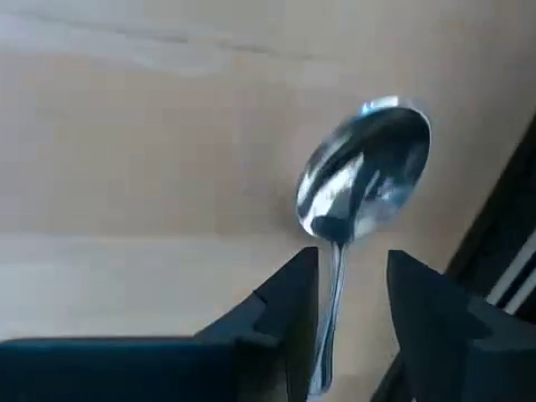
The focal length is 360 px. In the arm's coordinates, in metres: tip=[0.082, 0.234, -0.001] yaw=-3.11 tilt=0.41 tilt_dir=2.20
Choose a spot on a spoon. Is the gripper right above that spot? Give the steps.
Spoon: at (361, 168)
Spot straight below the gripper: (347, 240)
Gap right in the picture ≈ 0.004 m
Gap up in the picture ≈ 0.025 m
Picture right, in the arm's axes = (cos(yaw), sin(yaw)) = (cos(-3.11), sin(-3.11)) = (-1.000, -0.032)
Picture up, in the arm's axes = (-sin(yaw), cos(yaw)) = (0.032, -1.000)
Move = gap right × picture right + gap up × picture up = 0.004 × (-1.000, -0.032) + 0.025 × (0.032, -1.000) = (-0.003, -0.025) m
Target = tip + move = (0.082, 0.234) + (-0.003, -0.025) = (0.079, 0.209) m
Length of the move = √((-0.003)² + (-0.025)²) = 0.025 m
Lined up (within 0.02 m)? 0.025 ≥ 0.02, so no
